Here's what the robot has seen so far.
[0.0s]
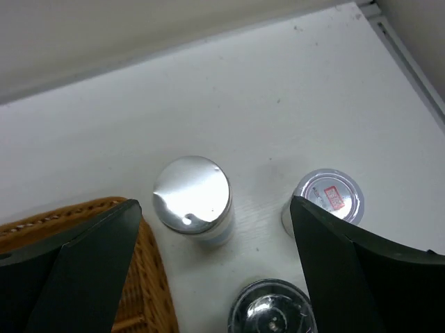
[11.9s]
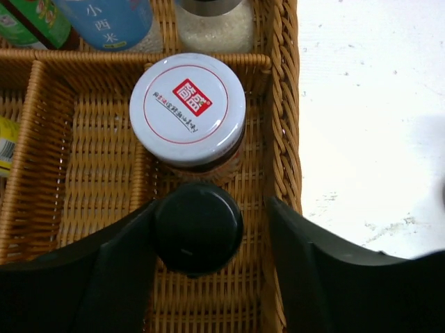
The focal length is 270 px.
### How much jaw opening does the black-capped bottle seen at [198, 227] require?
about 4.0 cm

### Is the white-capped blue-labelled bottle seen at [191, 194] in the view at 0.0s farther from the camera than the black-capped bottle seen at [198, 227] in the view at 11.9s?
yes

